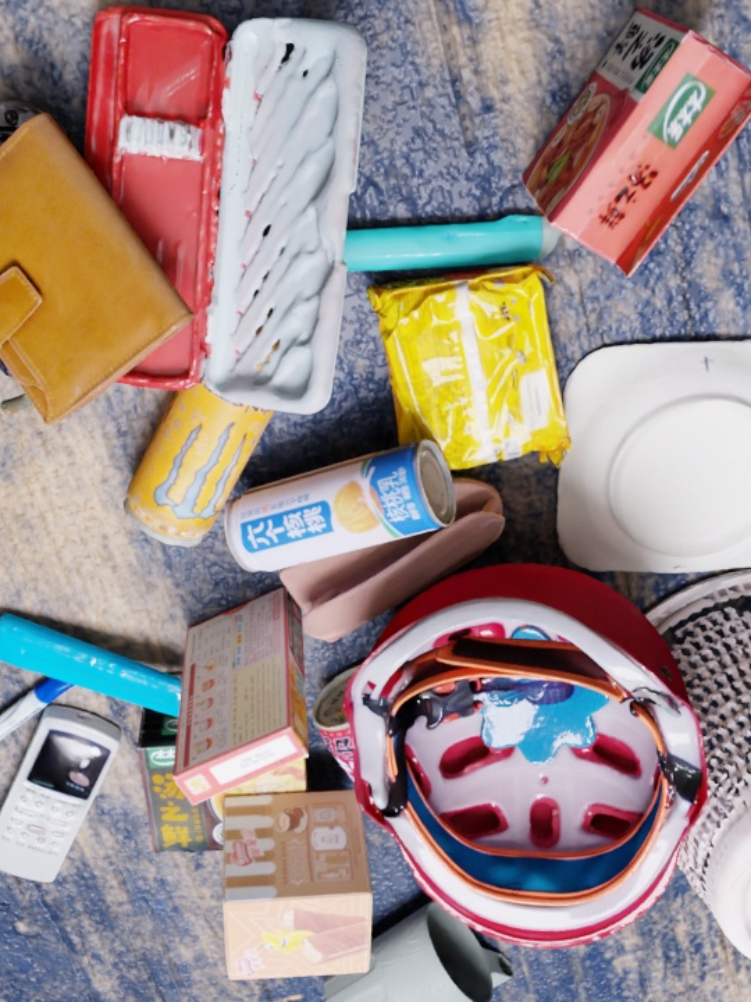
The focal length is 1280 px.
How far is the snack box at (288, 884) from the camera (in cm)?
85.6
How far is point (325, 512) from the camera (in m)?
0.745
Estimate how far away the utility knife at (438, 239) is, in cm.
74.3
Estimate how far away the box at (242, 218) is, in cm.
68.3
